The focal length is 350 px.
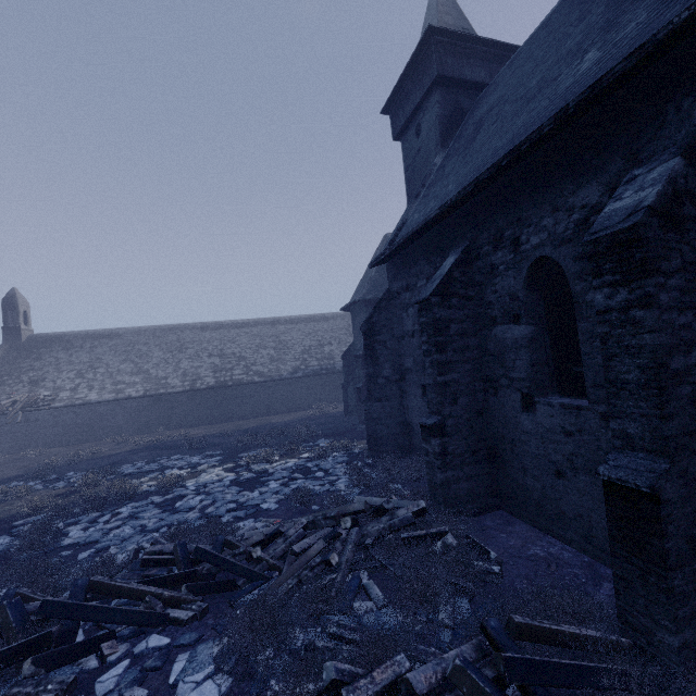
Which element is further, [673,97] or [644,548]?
[673,97]

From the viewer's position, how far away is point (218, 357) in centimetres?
3080

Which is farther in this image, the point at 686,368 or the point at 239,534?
the point at 239,534

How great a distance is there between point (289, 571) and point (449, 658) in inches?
120

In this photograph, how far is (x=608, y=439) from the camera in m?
5.47

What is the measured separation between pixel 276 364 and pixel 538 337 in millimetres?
26084

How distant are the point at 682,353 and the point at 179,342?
33878mm

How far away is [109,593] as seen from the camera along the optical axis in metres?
5.79

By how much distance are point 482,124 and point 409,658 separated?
1243cm

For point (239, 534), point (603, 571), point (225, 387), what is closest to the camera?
point (603, 571)

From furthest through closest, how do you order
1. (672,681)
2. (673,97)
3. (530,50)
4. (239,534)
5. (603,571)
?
(530,50)
(239,534)
(603,571)
(673,97)
(672,681)

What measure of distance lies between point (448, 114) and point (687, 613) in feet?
50.0

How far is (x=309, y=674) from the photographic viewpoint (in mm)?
3908

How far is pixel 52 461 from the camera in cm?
1834

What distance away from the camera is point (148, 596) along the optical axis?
227 inches

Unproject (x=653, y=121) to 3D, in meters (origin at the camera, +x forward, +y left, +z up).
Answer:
(4.52, -3.96, 2.94)

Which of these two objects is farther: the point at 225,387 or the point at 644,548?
the point at 225,387

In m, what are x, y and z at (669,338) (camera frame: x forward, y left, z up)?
(3.82, -3.52, 0.10)

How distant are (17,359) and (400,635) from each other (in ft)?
118

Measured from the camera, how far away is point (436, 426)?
7.70 m

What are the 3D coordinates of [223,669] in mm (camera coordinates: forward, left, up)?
(4500, 1610, -4155)

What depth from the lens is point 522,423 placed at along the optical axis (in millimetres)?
7164

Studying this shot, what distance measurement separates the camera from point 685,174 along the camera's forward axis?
4.06m
